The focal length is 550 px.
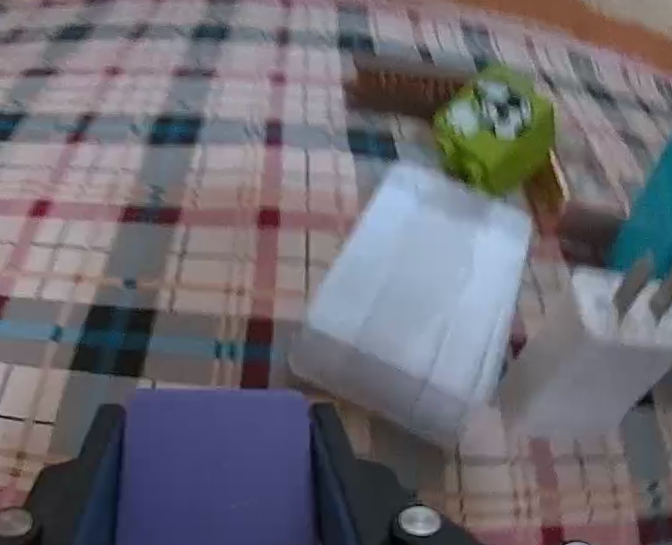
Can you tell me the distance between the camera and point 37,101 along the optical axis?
22.2 cm

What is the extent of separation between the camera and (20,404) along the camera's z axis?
0.125 metres

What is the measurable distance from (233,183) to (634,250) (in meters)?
0.153

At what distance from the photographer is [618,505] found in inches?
5.30

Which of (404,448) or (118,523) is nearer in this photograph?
(118,523)

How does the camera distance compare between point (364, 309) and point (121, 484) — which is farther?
point (364, 309)

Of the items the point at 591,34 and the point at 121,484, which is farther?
the point at 591,34

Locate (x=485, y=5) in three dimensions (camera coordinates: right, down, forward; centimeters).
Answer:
(12.2, -19.8, 36.9)

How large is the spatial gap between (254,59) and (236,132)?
0.074 metres

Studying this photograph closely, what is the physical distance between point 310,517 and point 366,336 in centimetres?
4.9

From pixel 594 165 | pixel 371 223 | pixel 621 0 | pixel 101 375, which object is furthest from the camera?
pixel 621 0

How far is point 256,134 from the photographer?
0.726 ft

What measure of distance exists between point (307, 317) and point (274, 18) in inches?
9.75

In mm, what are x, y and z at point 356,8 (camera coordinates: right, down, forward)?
(20, -176, 337)

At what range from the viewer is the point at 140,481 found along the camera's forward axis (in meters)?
0.095

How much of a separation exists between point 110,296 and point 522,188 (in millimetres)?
172

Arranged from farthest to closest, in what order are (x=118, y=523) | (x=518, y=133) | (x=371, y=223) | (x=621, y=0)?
(x=621, y=0) → (x=518, y=133) → (x=371, y=223) → (x=118, y=523)

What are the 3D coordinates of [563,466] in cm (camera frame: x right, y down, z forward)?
(6.8, 5.4, 14.1)

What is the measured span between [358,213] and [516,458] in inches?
3.93

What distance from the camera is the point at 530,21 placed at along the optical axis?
371mm

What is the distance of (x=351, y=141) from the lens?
0.228 m

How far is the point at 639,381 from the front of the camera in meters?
0.124

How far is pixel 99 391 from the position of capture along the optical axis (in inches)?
5.21
